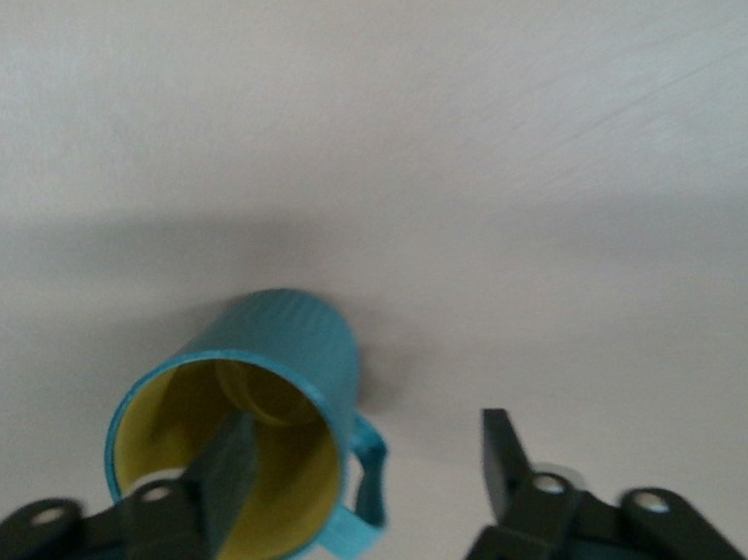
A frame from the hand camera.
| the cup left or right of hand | Left. |
